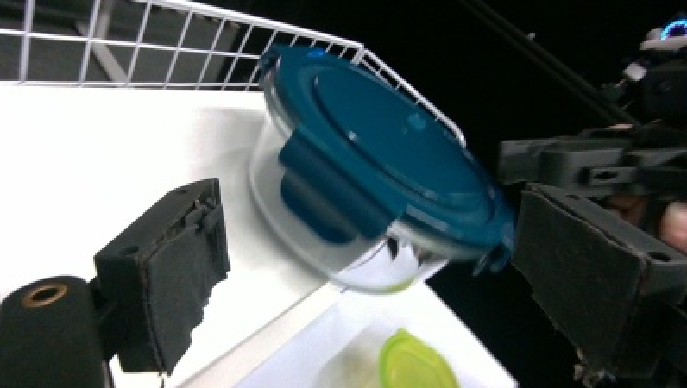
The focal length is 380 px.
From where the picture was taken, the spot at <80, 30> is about 1.565 metres away.
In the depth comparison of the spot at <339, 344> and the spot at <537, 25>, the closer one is the spot at <339, 344>.
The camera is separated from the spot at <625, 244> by 0.069 metres.
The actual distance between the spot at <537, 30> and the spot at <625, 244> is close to 1.185 metres.
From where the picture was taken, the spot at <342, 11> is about 1.346 metres away.
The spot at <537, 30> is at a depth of 1.043 metres.
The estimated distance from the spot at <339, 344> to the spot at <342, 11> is 1.243 metres.
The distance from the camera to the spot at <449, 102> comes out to 1.204 metres.
